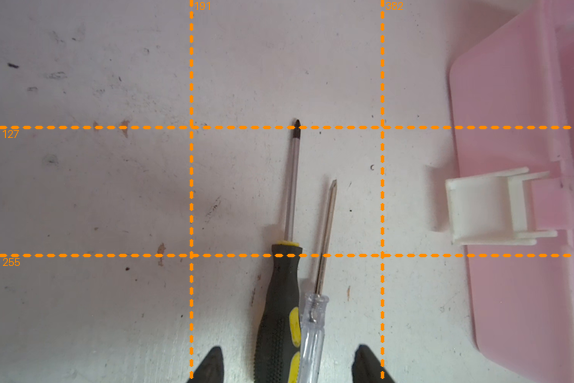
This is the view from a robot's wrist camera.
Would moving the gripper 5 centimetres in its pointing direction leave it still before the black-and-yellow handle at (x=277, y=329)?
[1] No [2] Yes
1
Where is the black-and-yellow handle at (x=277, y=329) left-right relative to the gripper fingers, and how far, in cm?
left 0.4 centimetres
